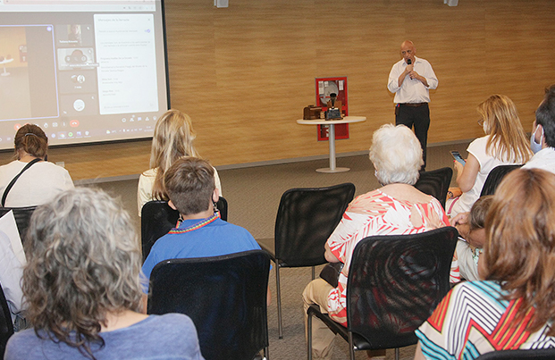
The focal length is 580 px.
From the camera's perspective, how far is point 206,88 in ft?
29.8

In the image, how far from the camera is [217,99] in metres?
9.20

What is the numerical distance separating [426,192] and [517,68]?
9203 millimetres

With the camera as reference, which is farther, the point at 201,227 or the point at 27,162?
the point at 27,162

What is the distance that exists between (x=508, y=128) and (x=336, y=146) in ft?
21.7

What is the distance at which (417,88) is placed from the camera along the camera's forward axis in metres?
7.83

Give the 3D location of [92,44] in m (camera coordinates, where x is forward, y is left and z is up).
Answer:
(8.05, 2.61, 1.91)

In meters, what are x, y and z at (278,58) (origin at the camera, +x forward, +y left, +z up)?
(9.56, -0.01, 2.02)

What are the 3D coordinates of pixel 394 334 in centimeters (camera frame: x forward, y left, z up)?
(226, -45, -60)

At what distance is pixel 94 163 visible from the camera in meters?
8.51

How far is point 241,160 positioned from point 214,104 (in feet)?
3.35

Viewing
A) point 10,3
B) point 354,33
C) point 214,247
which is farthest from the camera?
point 354,33

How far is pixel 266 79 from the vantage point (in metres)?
9.52

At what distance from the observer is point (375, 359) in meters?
2.76

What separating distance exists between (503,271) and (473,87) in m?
10.6

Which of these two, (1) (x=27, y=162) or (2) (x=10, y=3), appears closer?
(1) (x=27, y=162)

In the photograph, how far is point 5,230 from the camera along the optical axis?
2367mm

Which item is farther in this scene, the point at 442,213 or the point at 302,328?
the point at 302,328

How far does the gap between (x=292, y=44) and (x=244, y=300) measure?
26.4 feet

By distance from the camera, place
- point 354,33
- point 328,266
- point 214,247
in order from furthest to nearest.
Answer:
point 354,33
point 328,266
point 214,247

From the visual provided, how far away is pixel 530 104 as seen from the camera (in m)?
11.9

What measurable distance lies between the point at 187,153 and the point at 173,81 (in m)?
5.72

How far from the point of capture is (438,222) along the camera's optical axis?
92.3 inches
